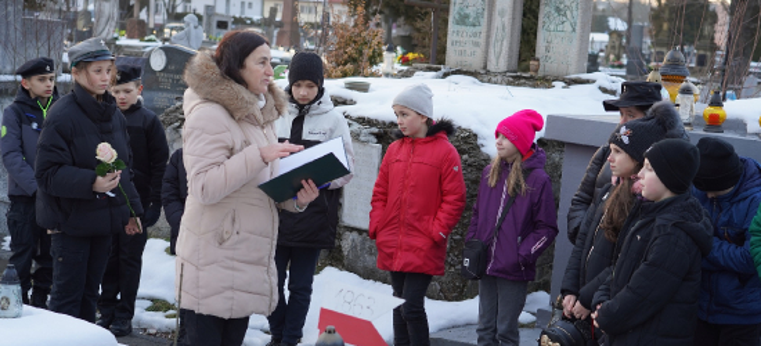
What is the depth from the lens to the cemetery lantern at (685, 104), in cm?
543.8
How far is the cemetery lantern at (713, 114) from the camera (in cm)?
534.0
